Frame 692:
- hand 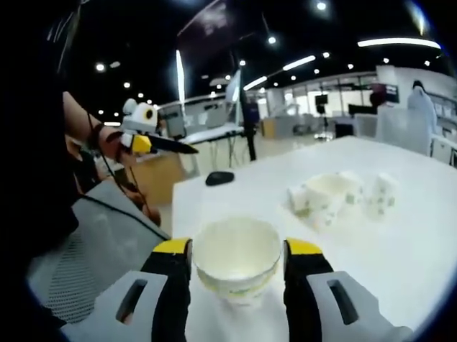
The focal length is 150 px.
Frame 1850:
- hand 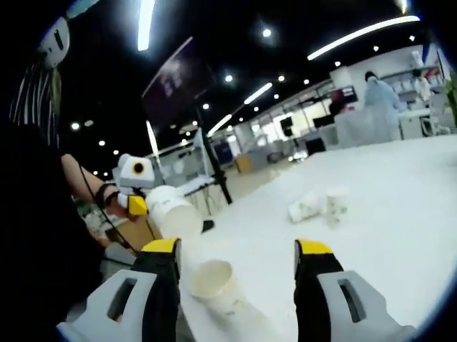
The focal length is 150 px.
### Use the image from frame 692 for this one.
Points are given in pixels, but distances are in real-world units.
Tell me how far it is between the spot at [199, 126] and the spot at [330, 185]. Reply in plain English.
Estimated: 623.7 centimetres.

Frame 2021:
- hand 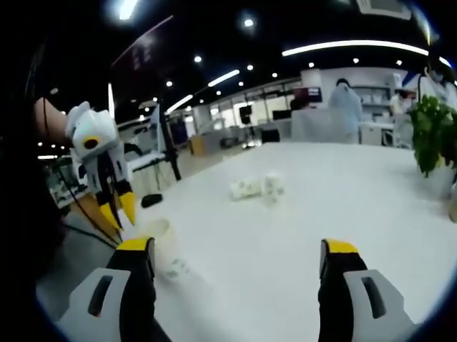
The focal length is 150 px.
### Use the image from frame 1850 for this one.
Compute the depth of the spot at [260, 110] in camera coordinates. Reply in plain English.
Roughly 512.0 centimetres from the viewpoint.

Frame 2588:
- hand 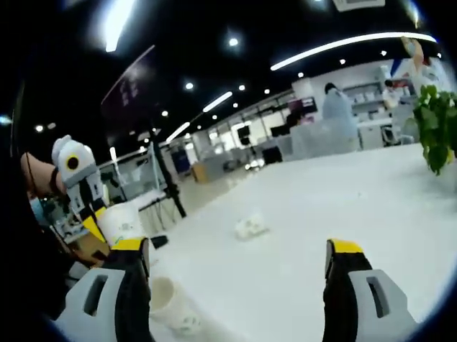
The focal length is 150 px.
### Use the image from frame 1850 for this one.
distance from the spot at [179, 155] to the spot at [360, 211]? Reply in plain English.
About 599.2 centimetres, straight-line.

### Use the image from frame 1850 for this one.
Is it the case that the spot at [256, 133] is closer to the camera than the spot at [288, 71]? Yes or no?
no

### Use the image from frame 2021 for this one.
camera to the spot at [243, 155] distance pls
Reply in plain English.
The depth is 99.8 centimetres.

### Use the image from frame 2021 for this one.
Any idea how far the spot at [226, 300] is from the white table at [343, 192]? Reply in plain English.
The distance is about 38.6 centimetres.

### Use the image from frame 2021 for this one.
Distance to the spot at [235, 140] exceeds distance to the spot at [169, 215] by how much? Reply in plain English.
450.4 centimetres more distance.

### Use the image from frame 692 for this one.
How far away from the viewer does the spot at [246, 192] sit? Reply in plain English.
Close to 40.7 centimetres.

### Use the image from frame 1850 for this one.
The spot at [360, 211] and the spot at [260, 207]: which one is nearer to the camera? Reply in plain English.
The spot at [360, 211] sits closer.

